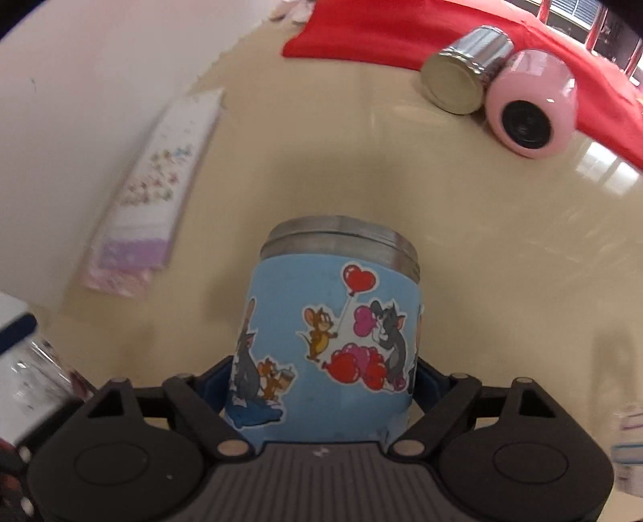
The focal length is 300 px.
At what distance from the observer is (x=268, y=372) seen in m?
0.088

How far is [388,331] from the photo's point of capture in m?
0.093

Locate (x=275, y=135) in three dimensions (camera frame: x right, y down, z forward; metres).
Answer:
(-0.043, -0.137, 0.241)

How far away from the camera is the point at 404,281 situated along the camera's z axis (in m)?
0.100

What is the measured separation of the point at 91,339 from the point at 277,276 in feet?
0.734

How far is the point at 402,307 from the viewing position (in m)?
0.097

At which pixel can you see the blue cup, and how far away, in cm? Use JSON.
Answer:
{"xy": [330, 333], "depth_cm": 8.8}

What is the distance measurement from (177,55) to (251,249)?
29.8 centimetres

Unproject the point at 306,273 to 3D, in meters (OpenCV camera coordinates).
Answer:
(-0.005, -0.005, 0.093)

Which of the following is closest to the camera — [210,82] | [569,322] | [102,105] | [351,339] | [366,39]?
[351,339]

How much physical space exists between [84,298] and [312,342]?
0.260 m

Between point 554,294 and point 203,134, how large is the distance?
335 millimetres

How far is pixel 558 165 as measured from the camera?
0.199 m

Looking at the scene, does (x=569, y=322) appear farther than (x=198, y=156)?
No

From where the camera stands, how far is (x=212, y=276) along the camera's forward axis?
20.4 cm

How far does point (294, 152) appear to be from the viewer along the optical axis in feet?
0.759

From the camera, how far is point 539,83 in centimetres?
14.1

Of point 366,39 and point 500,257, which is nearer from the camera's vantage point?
point 500,257
